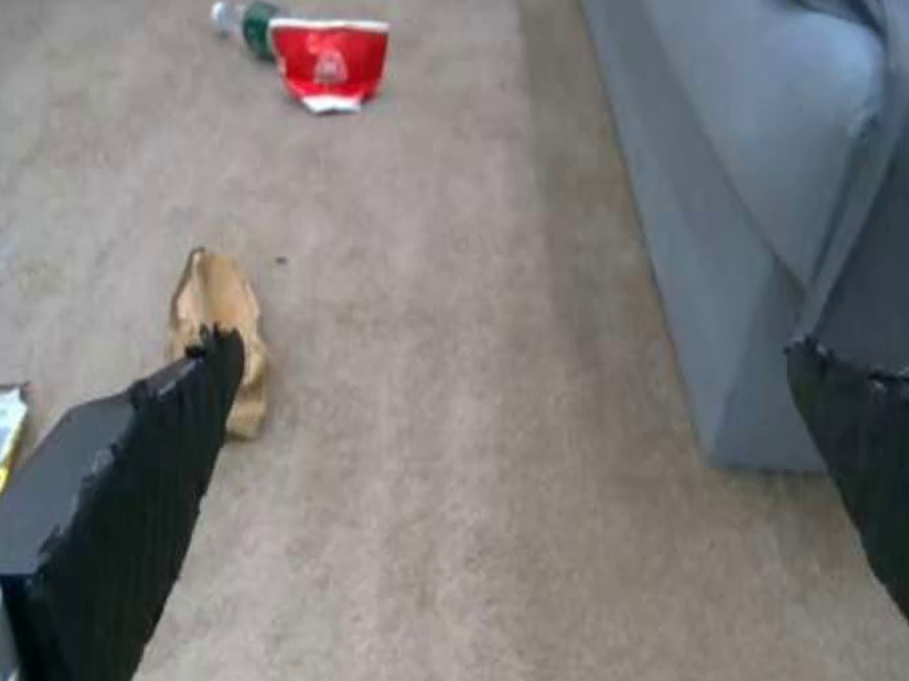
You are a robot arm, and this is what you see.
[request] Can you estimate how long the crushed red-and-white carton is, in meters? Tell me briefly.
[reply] Looks like 0.150 m.
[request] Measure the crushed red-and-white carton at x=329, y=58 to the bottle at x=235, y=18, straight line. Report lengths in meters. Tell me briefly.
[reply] ~0.234 m
